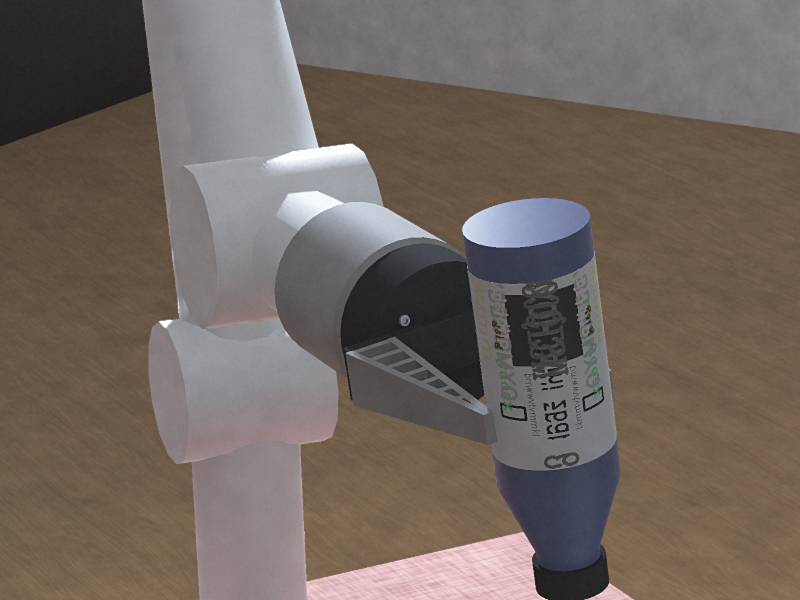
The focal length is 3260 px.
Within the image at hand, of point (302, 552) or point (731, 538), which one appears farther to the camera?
point (731, 538)

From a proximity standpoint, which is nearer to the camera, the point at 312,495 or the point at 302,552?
the point at 302,552

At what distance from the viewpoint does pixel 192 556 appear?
3.702 m

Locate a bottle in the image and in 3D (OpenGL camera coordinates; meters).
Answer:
[547, 384], at (0.057, -0.033, -1.257)

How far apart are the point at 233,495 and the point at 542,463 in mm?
458

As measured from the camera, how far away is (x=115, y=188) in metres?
5.138

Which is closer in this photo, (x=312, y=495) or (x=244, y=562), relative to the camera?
(x=244, y=562)

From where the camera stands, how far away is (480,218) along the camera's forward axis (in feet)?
4.162

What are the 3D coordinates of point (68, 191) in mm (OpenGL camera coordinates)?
(-523, 171, -5131)

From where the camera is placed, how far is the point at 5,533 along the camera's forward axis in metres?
3.787

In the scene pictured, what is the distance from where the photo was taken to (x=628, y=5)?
5428 mm

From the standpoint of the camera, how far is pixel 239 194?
57.57 inches

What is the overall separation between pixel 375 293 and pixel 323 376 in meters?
0.340

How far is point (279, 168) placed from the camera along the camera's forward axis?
1.479 m

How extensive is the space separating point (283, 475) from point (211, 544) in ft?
0.180

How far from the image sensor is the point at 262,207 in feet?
4.799

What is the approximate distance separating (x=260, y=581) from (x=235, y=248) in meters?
0.315

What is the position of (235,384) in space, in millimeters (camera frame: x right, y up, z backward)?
(-85, -43, -1675)
